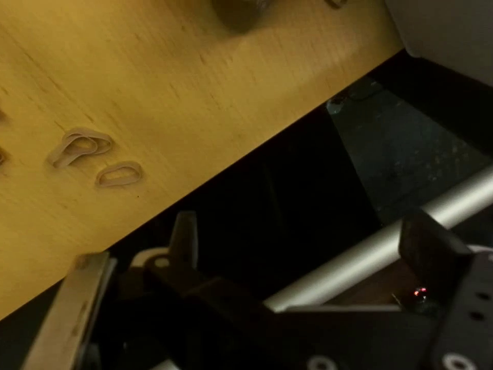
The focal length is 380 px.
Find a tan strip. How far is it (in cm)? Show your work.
Position in the image: (129, 166)
Edges: (96, 176), (141, 171)
Apparent size = √((141 − 96)² + (176 − 171)²) = 45 px
True size ≈ 5.3 cm
Depth = focal length × true size ÷ apparent size = 380 × 5.3 ÷ 45 = 44.8 cm
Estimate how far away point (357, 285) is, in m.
0.432
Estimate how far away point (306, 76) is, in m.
0.445
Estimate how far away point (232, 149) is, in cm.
47.8
